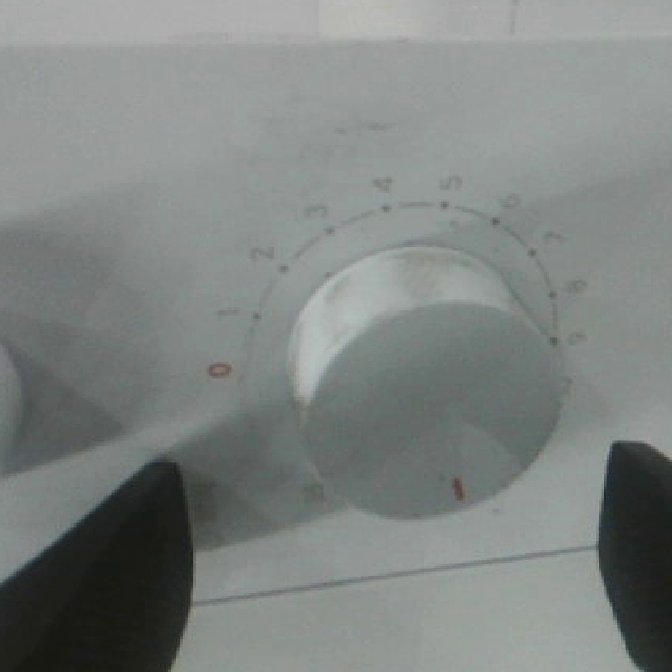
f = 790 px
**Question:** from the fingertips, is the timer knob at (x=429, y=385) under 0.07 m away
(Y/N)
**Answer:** Y

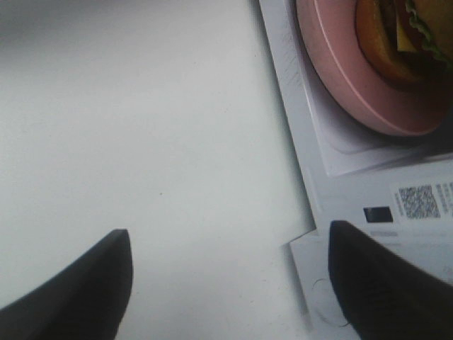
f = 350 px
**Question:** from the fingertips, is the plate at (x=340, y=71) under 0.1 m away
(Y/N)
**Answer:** N

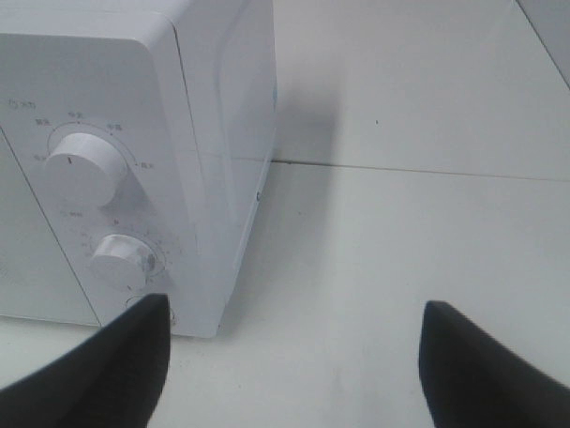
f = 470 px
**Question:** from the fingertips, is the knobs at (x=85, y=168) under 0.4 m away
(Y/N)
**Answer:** Y

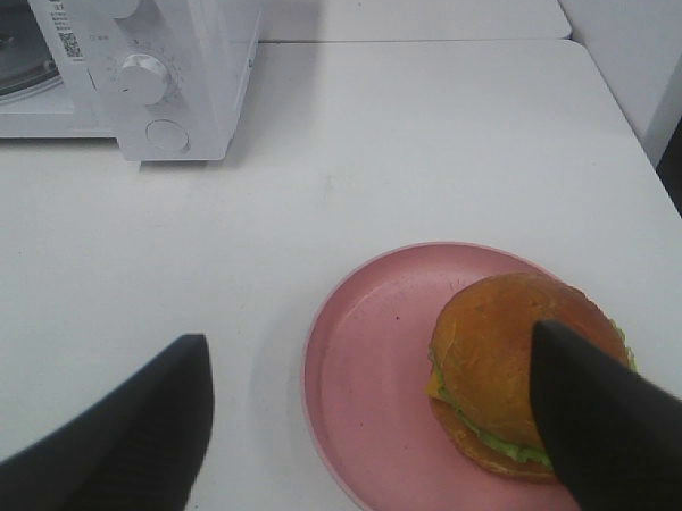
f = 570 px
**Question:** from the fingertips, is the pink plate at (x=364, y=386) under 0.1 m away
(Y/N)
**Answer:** N

